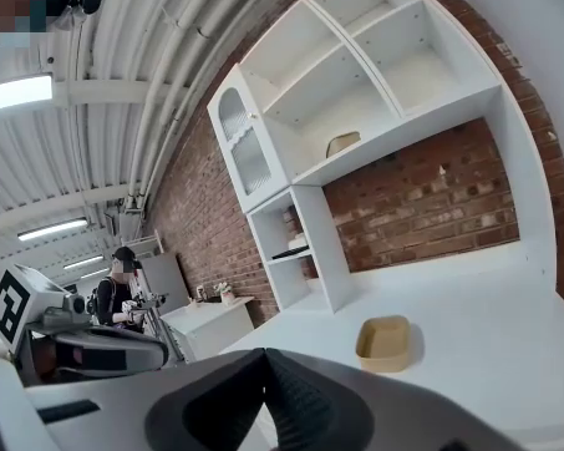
What is the distance between the camera and the point at column 248, row 234 (feet)? No need to be exact. Answer: approximately 5 ft
Can you tell how far the point at column 183, row 117 is from the camera (feet)? No need to be exact. Answer: approximately 6 ft
how far away is the point at column 183, row 196 from the camera in this shot
In feet, please. No need to be exact. Answer: approximately 7 ft
Seen from the camera, which is farther off, the point at column 166, row 203 or the point at column 216, row 232? Answer: the point at column 166, row 203
Using depth, how far is the point at column 166, row 203 from the point at column 183, row 117 (feet)? No need to be exact. Answer: approximately 4 ft
Depth check: which is nearer the camera, the point at column 299, row 381 or the point at column 224, row 196? Answer: the point at column 299, row 381
